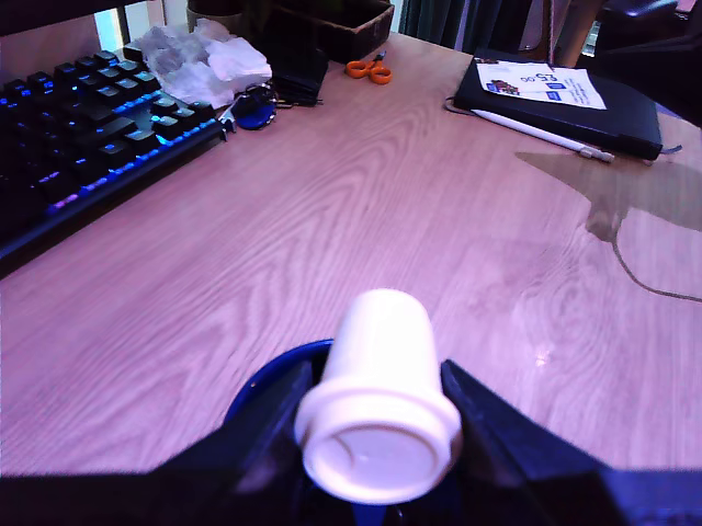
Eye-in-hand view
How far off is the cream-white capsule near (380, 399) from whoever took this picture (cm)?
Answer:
The depth is 9.2 centimetres.
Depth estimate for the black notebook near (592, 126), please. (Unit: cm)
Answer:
Looks like 50.0 centimetres.
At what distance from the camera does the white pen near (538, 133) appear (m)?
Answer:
I'd estimate 0.503 metres.
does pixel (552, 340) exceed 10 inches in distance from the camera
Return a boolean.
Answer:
true
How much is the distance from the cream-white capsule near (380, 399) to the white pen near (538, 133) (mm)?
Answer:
That's roughly 476 millimetres.
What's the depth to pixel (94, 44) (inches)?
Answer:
Depth: 19.8 inches.
